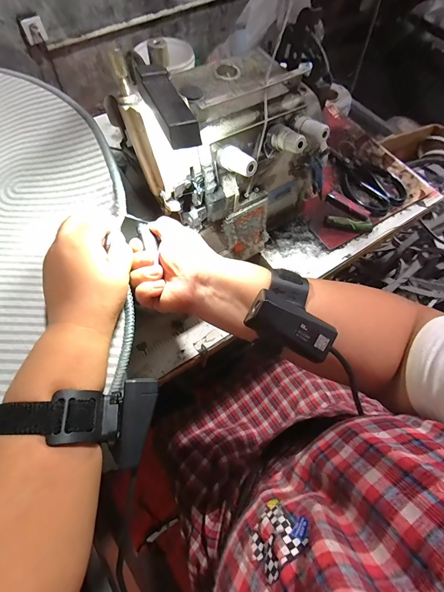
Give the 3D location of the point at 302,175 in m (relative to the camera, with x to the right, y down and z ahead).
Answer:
(0.118, -0.178, 0.419)

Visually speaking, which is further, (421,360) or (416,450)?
(421,360)

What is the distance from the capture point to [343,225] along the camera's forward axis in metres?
0.486

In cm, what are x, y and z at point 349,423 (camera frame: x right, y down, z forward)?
(11.3, 11.3, 25.3)

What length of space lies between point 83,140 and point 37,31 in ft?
4.589

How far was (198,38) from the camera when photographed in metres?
1.702

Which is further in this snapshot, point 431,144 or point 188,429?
point 431,144

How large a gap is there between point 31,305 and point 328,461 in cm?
30.8

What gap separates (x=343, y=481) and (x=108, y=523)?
0.962 metres

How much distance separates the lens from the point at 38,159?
1.191 ft

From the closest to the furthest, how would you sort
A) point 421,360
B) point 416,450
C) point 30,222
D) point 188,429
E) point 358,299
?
point 416,450, point 421,360, point 358,299, point 30,222, point 188,429

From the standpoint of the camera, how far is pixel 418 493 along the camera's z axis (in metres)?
0.167

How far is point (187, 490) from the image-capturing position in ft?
1.624

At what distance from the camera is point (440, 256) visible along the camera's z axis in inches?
24.99

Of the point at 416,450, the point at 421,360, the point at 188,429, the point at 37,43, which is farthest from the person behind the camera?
the point at 37,43

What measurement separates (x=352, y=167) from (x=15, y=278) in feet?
1.887

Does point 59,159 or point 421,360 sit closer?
point 421,360

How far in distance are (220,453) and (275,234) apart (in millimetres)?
400

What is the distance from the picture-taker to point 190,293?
25.9 centimetres

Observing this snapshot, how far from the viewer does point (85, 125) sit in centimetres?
35.5

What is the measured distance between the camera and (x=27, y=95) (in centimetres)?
39.4

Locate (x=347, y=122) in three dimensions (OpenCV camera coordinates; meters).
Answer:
(0.266, -0.369, 0.604)

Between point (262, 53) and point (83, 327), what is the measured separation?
372 mm
